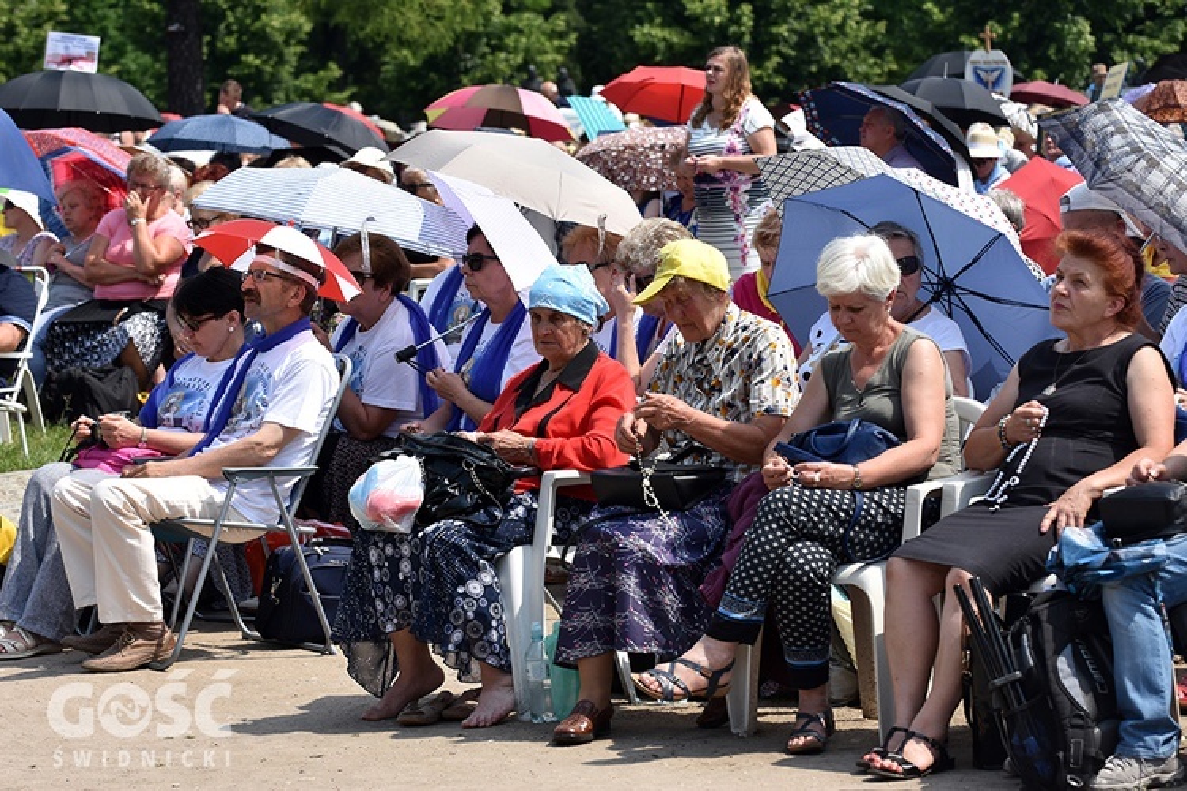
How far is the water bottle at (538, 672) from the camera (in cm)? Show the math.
Opposite edges: (532, 623), (542, 723)
Actual span: about 31.9 cm
Span in pixels = sqrt((542 - 532)^2 + (723 - 623)^2) = 100 px
Focal length: about 3880 px
Depth = focal length * actual span / span in pixels = 3880 * 31.9 / 100 = 1237.7 cm
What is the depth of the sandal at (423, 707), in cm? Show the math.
Opposite edges: (396, 721), (455, 697)
Actual span: about 20.7 cm
Span in pixels = sqrt((455 - 396)^2 + (721 - 697)^2) = 64 px
Depth = focal length * actual span / span in pixels = 3880 * 20.7 / 64 = 1254.9 cm
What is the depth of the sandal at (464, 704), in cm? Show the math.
Opposite edges: (480, 687), (446, 722)
Actual span: about 15.7 cm
Span in pixels = sqrt((480 - 446)^2 + (722 - 687)^2) = 49 px
Depth = focal length * actual span / span in pixels = 3880 * 15.7 / 49 = 1243.2 cm
